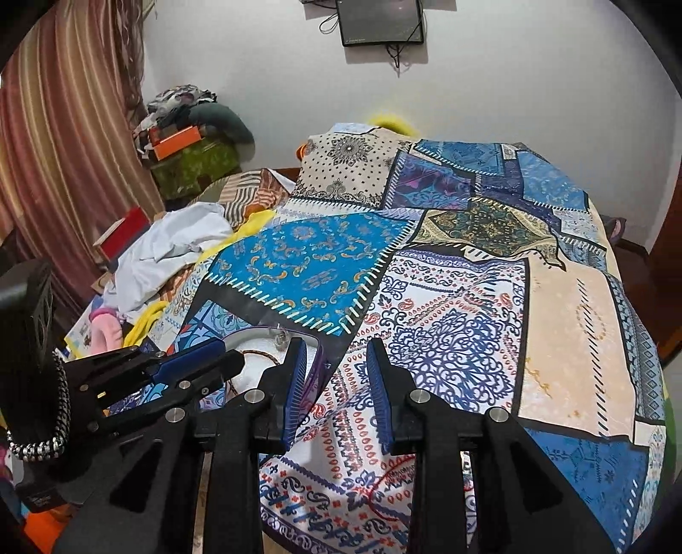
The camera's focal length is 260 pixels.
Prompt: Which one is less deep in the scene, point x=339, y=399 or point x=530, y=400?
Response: Point x=530, y=400.

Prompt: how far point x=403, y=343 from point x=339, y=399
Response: 0.077 metres.

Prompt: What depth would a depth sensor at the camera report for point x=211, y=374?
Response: 0.137 metres.

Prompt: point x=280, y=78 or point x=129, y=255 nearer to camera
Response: Point x=129, y=255.

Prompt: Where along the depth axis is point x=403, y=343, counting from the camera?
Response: 0.231 metres.

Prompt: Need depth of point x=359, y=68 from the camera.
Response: 1.017 metres.

